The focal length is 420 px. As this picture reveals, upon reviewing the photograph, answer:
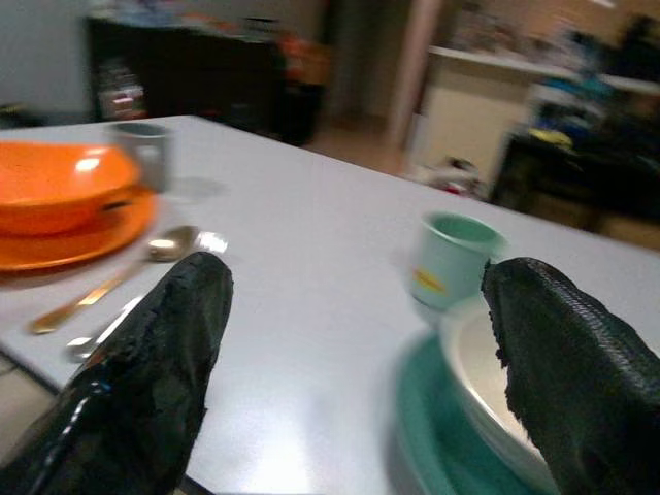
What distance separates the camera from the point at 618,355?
6.2 cm

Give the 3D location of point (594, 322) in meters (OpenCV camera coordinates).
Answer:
(0.043, 0.013, 0.067)

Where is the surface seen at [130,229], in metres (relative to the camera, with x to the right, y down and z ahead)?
(-0.214, -0.014, 0.447)

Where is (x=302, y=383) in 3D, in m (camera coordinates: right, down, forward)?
(-0.020, 0.103, 0.306)

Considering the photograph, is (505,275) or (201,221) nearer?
(505,275)

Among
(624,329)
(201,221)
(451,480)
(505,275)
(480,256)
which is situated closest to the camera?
(624,329)

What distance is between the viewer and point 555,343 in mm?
72

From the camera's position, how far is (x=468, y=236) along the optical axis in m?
0.428

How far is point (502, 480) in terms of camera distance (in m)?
0.234

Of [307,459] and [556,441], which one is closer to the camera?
[556,441]

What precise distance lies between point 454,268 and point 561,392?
0.322 meters

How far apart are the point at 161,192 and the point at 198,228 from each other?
121 millimetres

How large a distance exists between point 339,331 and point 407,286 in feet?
0.375

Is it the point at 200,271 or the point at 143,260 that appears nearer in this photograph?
the point at 200,271

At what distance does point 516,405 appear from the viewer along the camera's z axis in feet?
0.292

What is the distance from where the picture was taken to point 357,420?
0.927ft

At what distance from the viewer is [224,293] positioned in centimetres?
9.2

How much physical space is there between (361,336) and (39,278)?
287 millimetres

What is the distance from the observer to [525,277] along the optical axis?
0.275 feet

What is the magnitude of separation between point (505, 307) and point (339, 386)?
0.238 metres

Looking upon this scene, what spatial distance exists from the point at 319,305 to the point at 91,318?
0.625 feet

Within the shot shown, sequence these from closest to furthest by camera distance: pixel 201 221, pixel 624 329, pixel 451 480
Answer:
pixel 624 329
pixel 451 480
pixel 201 221

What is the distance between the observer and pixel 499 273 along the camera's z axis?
0.095 m
